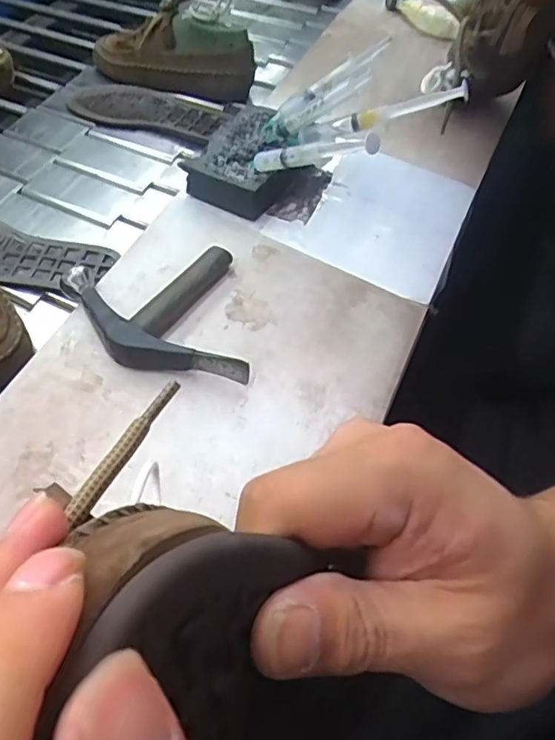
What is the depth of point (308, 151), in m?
0.45
